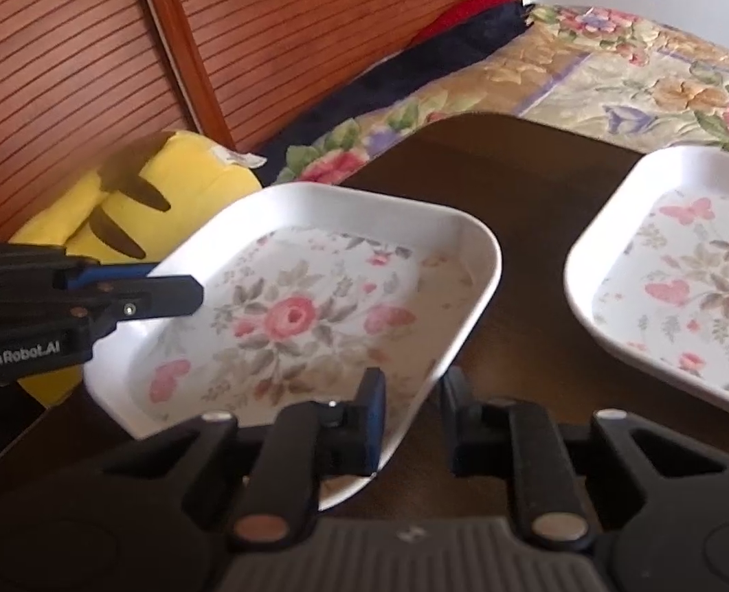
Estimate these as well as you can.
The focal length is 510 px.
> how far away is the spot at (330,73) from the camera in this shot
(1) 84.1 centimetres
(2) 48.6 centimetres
(1) 84.1 centimetres
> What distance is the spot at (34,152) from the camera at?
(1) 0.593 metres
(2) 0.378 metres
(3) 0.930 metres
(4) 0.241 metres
(1) 0.593 metres
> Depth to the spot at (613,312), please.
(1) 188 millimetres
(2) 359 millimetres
(1) 188 millimetres
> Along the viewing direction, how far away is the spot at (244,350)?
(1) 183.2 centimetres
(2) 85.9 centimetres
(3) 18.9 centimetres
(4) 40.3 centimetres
(3) 18.9 centimetres
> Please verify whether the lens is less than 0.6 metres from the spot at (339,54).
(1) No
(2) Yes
(1) No
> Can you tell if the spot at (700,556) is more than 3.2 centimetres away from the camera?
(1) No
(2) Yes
(2) Yes
